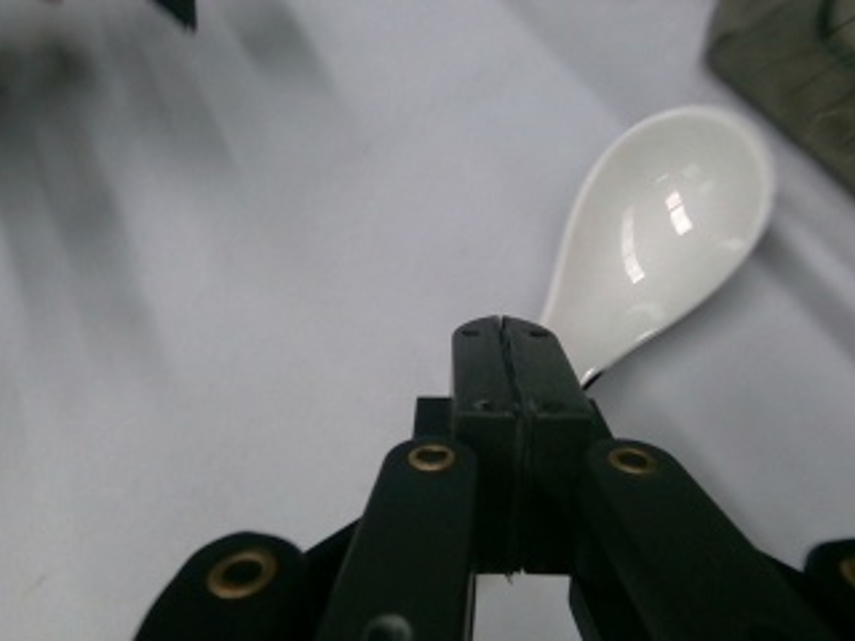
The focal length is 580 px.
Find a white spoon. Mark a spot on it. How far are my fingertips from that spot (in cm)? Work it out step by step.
Where the fingertips would meet: pixel (486, 354), depth ≈ 11.2 cm
White spoon: pixel (661, 241), depth ≈ 13.7 cm
Ahead = object depth - fingertip depth = 13.7 - 11.2 = 2.5 cm
Right of the fingertips ≈ 4.3 cm
Down from the fingertips ≈ -2.5 cm
Distance = √(ahead² + right² + down²) = √(2.5² + 4.3² + (-2.5)²) = 5.6 cm
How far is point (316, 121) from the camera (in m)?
0.192
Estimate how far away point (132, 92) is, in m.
0.215
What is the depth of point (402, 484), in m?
0.064
